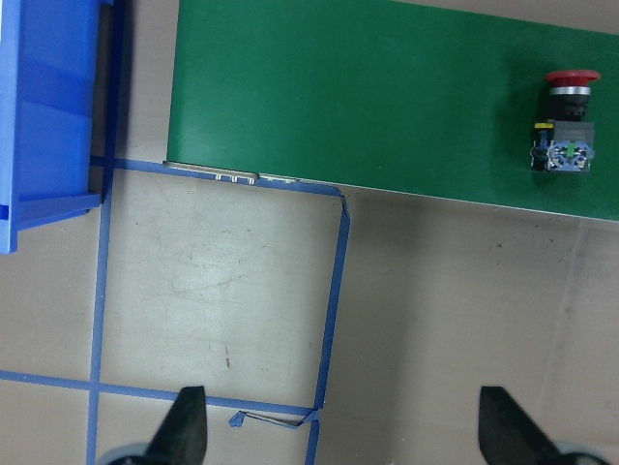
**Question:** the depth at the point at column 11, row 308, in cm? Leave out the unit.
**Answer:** 46.5

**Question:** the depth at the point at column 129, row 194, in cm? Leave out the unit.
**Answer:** 44.7

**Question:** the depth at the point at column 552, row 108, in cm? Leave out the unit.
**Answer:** 36.6

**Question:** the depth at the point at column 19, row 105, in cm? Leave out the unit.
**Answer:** 31.2

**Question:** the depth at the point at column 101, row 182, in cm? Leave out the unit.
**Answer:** 44.4

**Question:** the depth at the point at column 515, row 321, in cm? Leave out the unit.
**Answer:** 47.1

